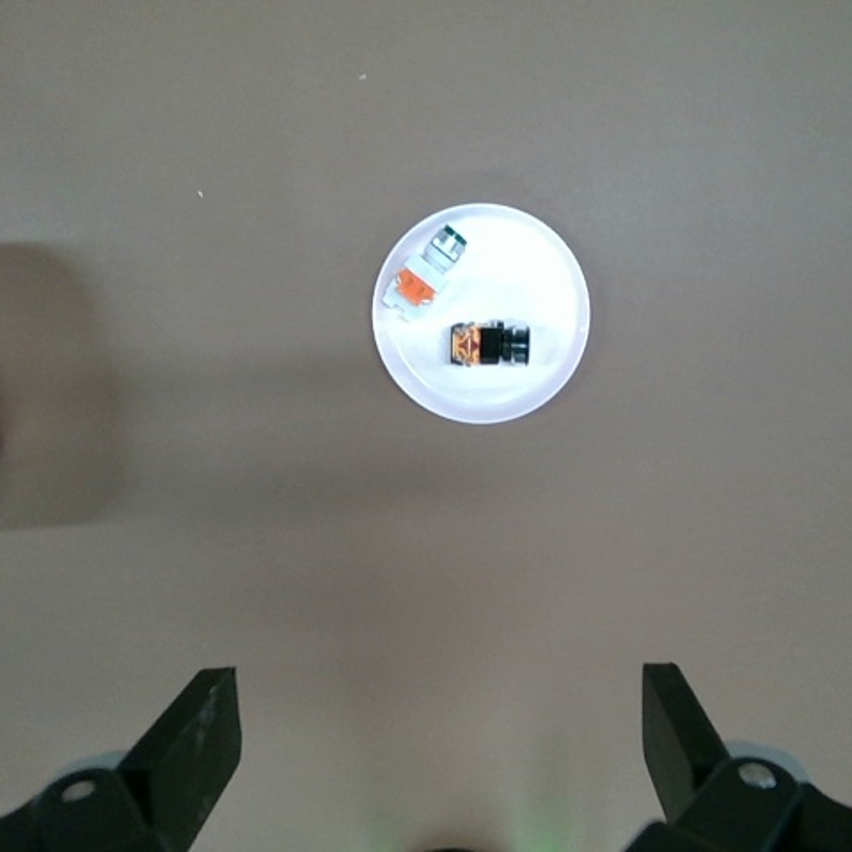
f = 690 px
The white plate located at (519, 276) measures 18.3 cm across.
